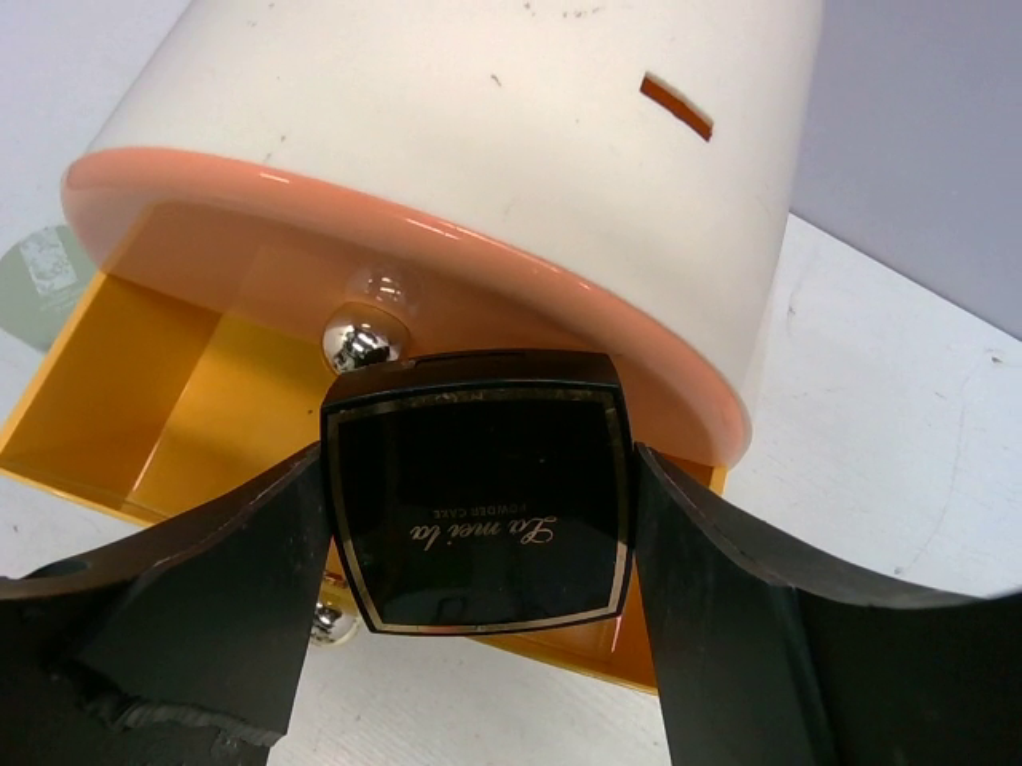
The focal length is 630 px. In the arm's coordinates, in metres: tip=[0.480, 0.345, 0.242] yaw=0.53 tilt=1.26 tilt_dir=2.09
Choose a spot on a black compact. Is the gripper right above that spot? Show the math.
Black compact: at (476, 492)
Where the gripper would land: (485, 461)
Error right in the image ≈ -0.002 m
Error up in the image ≈ -0.011 m
Image right, in the arm's axes = (cos(yaw), sin(yaw)) = (cos(0.53), sin(0.53)) = (0.863, 0.506)
Image up, in the arm's axes = (-sin(yaw), cos(yaw)) = (-0.506, 0.863)
Move = error right × image right + error up × image up = -0.002 × (0.863, 0.506) + (-0.011) × (-0.506, 0.863) = (0.004, -0.011) m
Goal = tip + move = (0.480, 0.345) + (0.004, -0.011) = (0.484, 0.334) m
Distance to move = √(0.004² + (-0.011)²) = 0.012 m
Lined up (within 0.02 m)? 0.012 < 0.02, so yes
